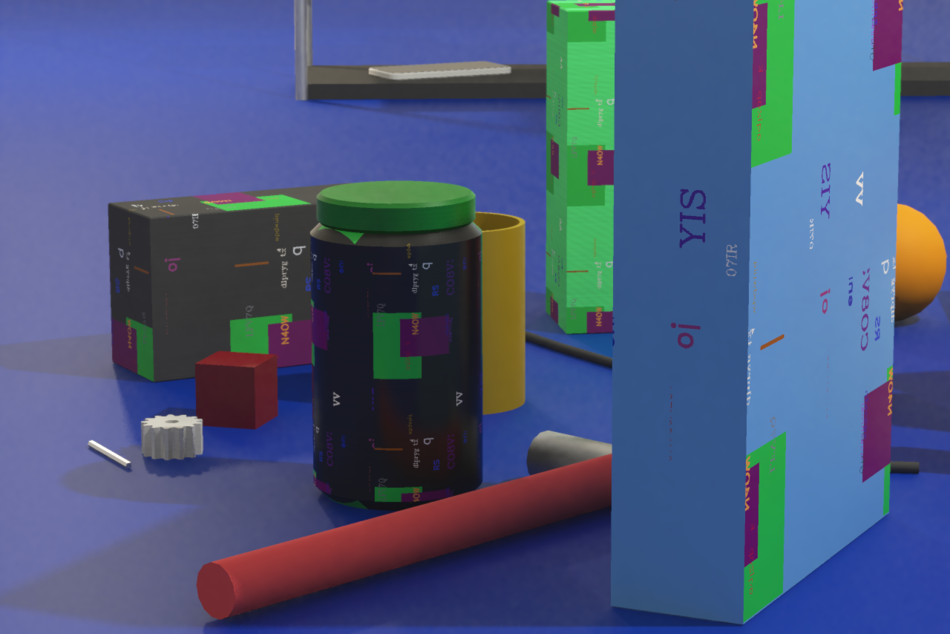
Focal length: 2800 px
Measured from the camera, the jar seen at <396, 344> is 1.34 meters away.
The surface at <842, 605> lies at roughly 1.21 meters from the camera.
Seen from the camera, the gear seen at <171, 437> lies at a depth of 1.47 meters.
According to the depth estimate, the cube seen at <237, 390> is 1.53 meters from the camera.
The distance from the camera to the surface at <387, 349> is 1.35 meters.
